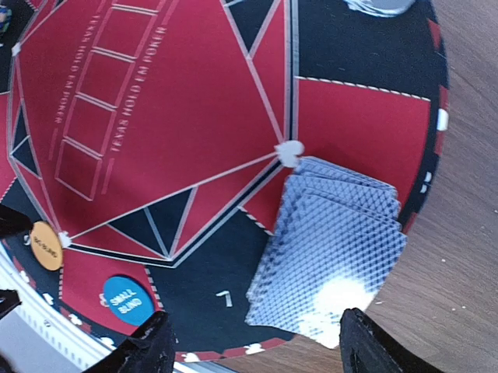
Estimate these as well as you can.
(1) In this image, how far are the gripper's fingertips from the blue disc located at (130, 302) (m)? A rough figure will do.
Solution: 0.15 m
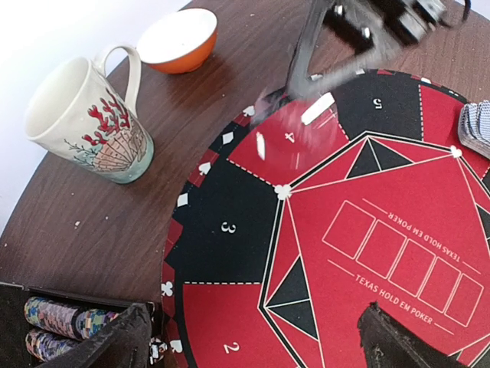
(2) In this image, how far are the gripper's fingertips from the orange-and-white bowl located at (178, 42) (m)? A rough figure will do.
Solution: 0.38 m
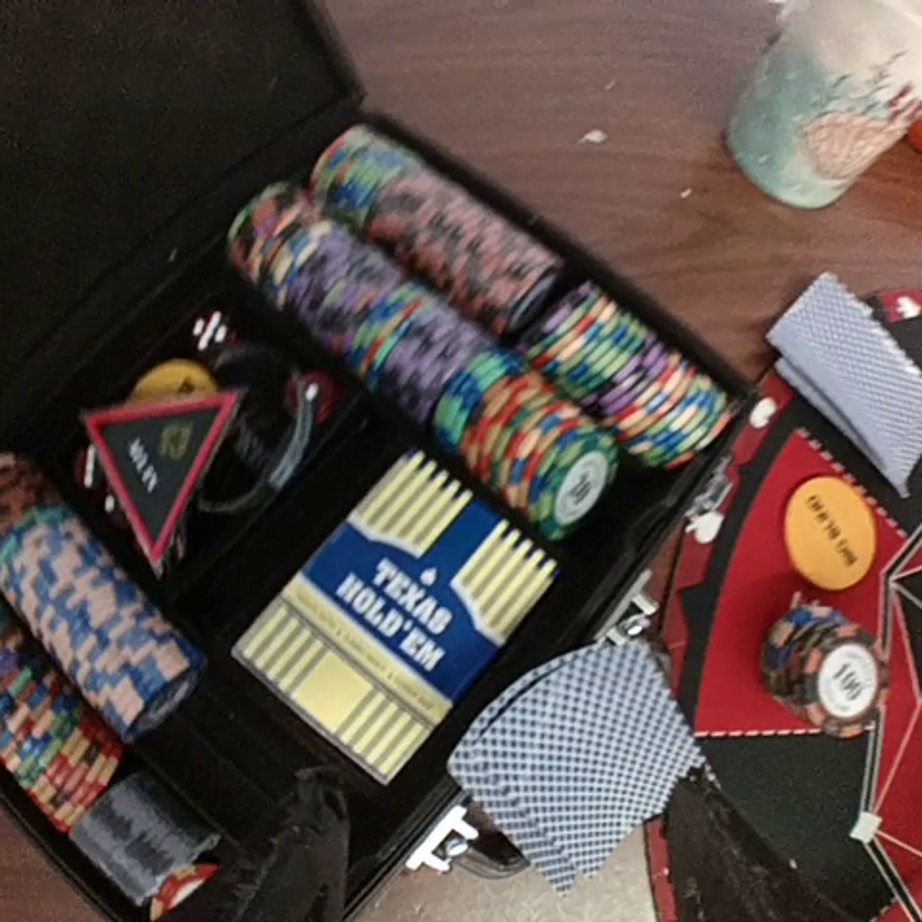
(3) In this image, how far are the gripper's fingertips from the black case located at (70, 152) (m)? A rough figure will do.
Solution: 0.24 m
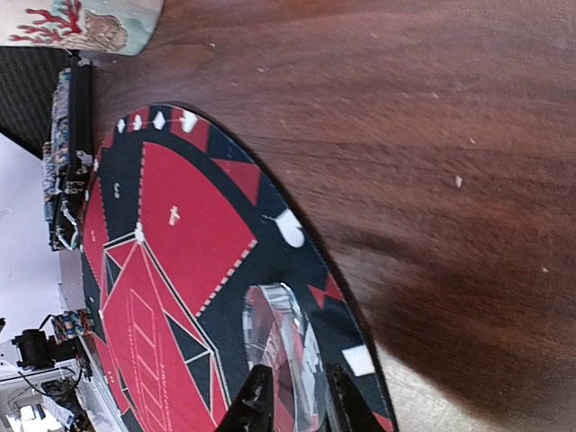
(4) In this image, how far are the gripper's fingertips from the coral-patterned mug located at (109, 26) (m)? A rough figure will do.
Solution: 0.26 m
